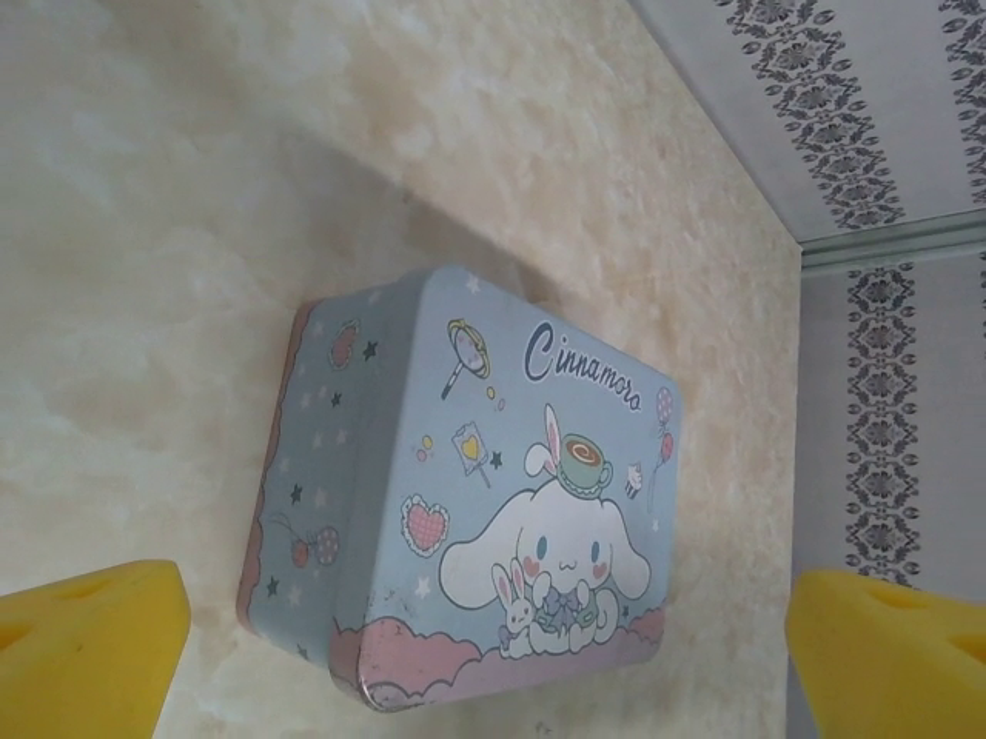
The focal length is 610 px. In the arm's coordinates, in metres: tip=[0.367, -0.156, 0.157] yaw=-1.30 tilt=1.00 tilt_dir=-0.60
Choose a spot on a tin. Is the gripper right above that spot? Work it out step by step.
Tin: pixel (478, 462)
Going straight down, the gripper lands at: (135, 519)
Gap right in the picture: about 0.072 m
Gap up in the picture: about 0.019 m
Picture right, in the arm's axes = (cos(yaw), sin(yaw)) = (cos(-1.30), sin(-1.30)) = (0.267, -0.964)
Picture up, in the arm's axes = (-sin(yaw), cos(yaw)) = (0.964, 0.267)
Move = gap right * picture right + gap up * picture up = 0.072 * (0.267, -0.964) + 0.019 * (0.964, 0.267) = (0.038, -0.064) m
Target = tip + move = (0.367, -0.156) + (0.038, -0.064) = (0.405, -0.220) m
Length of the move = sqrt(0.038^2 + (-0.064)^2) = 0.074 m
Lined up (within 0.02 m)? 0.074 >= 0.02, so no
